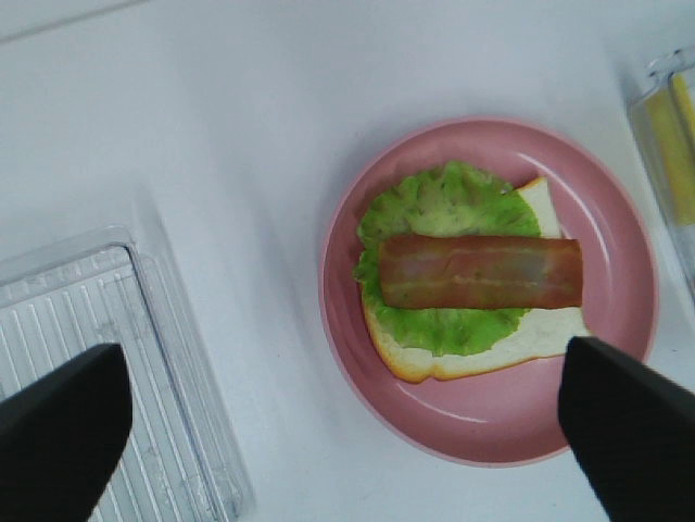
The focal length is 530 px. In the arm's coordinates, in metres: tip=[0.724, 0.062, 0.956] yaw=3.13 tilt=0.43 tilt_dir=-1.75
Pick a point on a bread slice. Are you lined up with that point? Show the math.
Bread slice: at (544, 332)
Where the gripper would land: (310, 308)
Gap right in the picture ≈ 0.144 m
Gap up in the picture ≈ -0.011 m
Picture right, in the arm's axes = (cos(yaw), sin(yaw)) = (cos(3.13), sin(3.13)) = (-1.000, 0.012)
Picture up, in the arm's axes = (-sin(yaw), cos(yaw)) = (-0.012, -1.000)
Move = gap right × picture right + gap up × picture up = 0.144 × (-1.000, 0.012) + (-0.011) × (-0.012, -1.000) = (-0.144, 0.013) m
Goal = tip + move = (0.724, 0.062) + (-0.144, 0.013) = (0.580, 0.075) m
Length of the move = √((-0.144)² + 0.013²) = 0.145 m
Lined up (within 0.02 m)? 0.145 ≥ 0.02, so no
